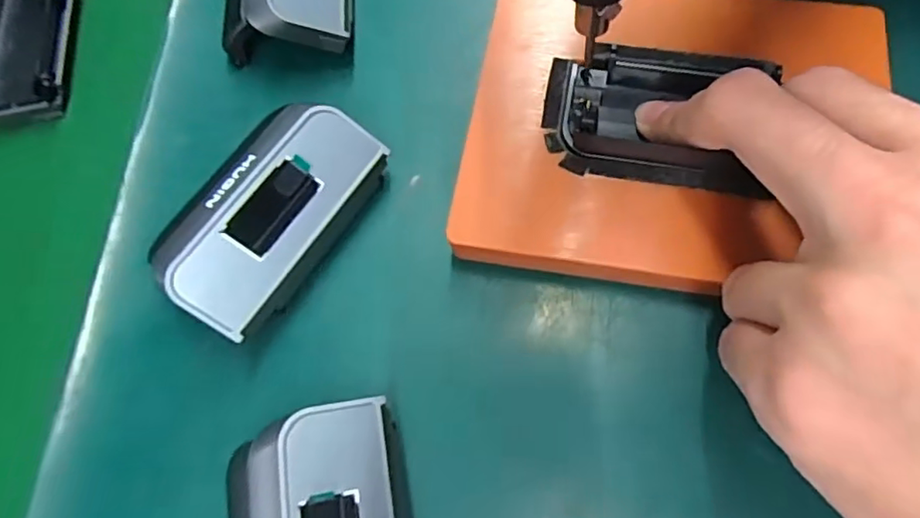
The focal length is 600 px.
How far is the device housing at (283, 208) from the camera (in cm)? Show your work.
Opposite edges: (348, 116), (186, 312)
Physical span ≈ 8.2 cm
Span in the image = √((348 - 186)² + (312 - 116)²) = 254 px
Depth = focal length · physical span / span in the image = 600 · 8.2 / 254 = 19.4 cm
